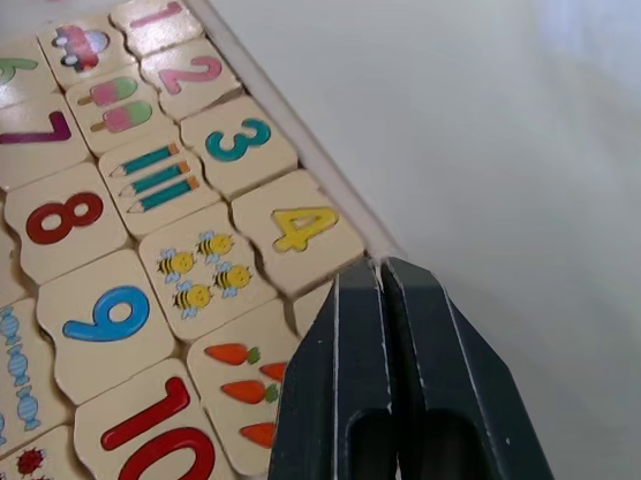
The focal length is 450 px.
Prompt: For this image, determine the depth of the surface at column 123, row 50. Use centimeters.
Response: Depth: 17.1 centimeters.

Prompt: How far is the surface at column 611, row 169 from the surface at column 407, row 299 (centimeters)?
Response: 11.3 centimeters or so.

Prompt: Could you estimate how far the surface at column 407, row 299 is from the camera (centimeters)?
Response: The surface at column 407, row 299 sits about 7.6 centimeters away.

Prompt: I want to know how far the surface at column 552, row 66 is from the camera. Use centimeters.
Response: Roughly 17.2 centimeters.

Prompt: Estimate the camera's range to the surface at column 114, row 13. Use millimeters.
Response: Depth: 185 millimeters.

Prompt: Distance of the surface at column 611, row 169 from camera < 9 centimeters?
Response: no

